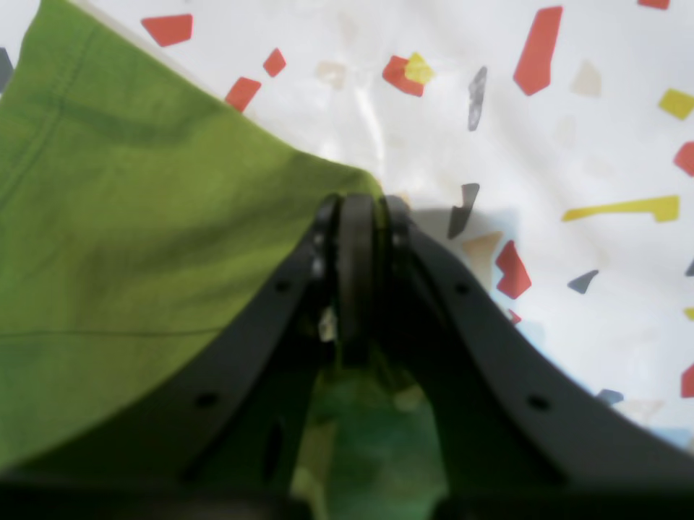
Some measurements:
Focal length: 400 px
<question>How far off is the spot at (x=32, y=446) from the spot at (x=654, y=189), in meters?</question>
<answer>Roughly 0.208 m</answer>
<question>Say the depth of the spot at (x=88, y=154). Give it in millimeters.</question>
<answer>Roughly 113 mm</answer>
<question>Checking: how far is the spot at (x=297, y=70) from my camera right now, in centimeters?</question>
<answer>Roughly 10.9 cm</answer>
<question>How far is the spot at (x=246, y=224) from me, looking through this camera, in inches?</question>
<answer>Roughly 4.3 in</answer>
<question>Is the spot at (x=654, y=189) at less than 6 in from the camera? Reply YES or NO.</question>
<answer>YES</answer>
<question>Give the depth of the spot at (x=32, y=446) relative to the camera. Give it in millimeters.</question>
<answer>Roughly 139 mm</answer>
